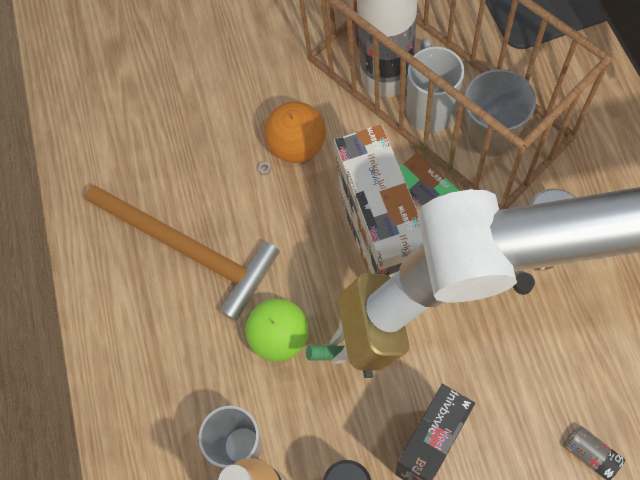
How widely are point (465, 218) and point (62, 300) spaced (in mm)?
627

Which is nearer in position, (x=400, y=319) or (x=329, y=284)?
(x=400, y=319)

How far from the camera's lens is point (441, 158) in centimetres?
110.9

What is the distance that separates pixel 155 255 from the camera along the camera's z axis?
1.102 metres

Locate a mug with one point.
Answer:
[441, 101]

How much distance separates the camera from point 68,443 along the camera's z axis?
183.1 cm

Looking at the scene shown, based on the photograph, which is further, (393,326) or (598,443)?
(598,443)

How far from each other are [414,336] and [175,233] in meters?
0.347

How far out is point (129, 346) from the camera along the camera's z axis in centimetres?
106.0

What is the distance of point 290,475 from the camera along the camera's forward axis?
98.6cm

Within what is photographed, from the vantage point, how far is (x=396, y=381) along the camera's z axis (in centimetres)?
101.7

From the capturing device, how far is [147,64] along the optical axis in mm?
1212

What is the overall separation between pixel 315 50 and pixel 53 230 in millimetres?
457

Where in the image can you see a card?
(424, 180)

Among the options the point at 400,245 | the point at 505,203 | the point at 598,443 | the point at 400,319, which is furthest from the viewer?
the point at 505,203

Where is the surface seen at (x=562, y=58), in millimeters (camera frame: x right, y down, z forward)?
(350, -262, 1161)

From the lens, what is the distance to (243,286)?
1.049m

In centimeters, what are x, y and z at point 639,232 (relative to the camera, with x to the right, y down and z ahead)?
(26.5, -0.6, 66.8)

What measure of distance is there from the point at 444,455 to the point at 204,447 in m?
0.277
